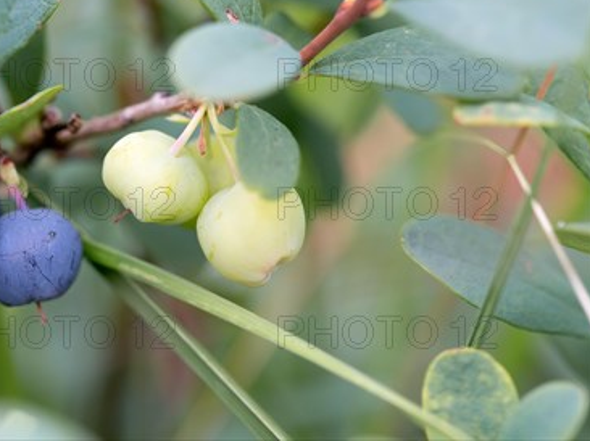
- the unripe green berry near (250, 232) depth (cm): 12.9
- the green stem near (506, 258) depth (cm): 13.8
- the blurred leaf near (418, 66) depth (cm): 12.9
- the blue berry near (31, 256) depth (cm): 13.5
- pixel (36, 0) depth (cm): 14.0
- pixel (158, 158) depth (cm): 13.2
